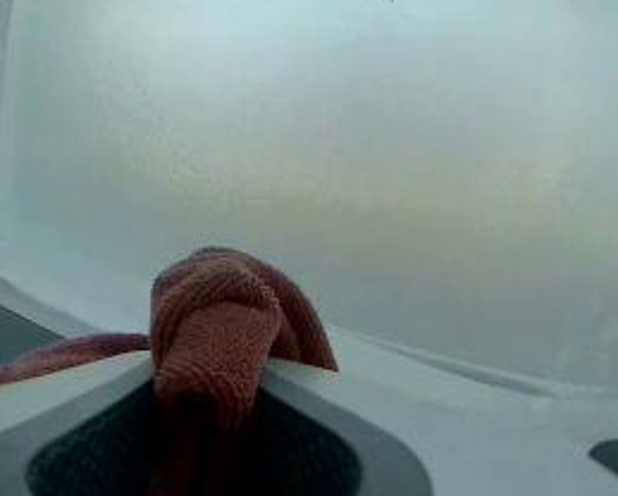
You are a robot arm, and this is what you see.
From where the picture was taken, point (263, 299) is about 0.100 m away.
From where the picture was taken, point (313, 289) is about 0.125 m away.
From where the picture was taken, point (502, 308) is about 0.116 m away.
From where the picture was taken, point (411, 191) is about 0.113 m away.
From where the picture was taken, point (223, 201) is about 0.124 m away.
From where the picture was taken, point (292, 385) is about 0.089 m away.
